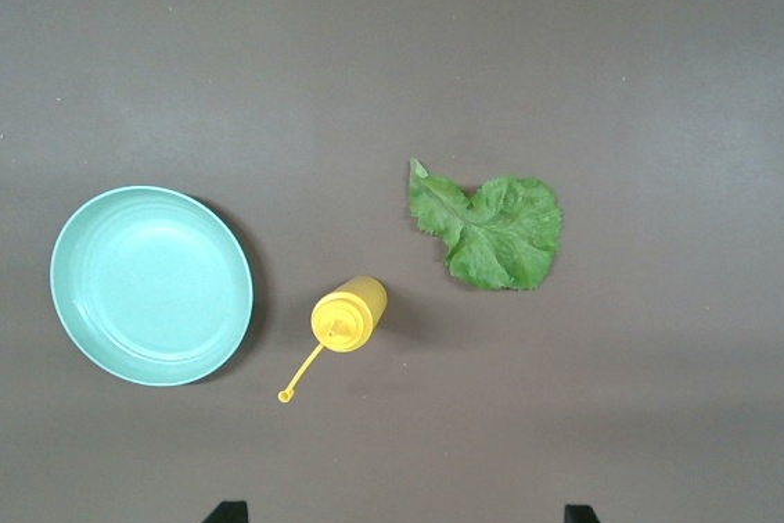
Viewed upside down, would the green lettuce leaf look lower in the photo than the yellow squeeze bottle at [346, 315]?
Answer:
Yes.
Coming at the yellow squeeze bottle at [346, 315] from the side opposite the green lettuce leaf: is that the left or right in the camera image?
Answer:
Left.
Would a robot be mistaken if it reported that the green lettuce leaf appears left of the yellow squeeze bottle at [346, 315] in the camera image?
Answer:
Yes.
